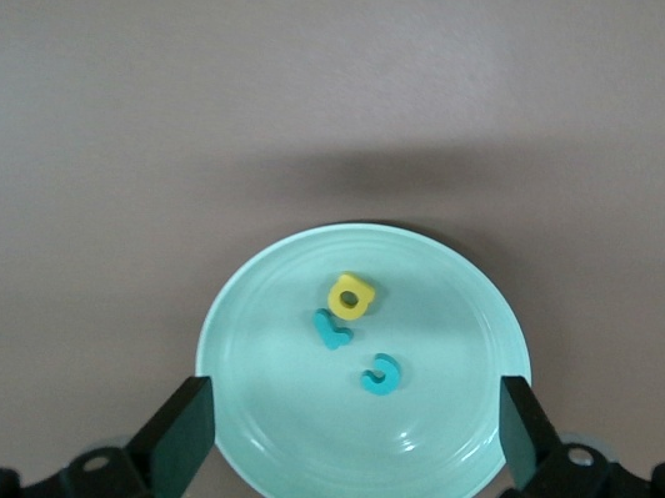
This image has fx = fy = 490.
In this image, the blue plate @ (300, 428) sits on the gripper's left.
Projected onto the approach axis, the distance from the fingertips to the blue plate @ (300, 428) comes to 5.3 in.
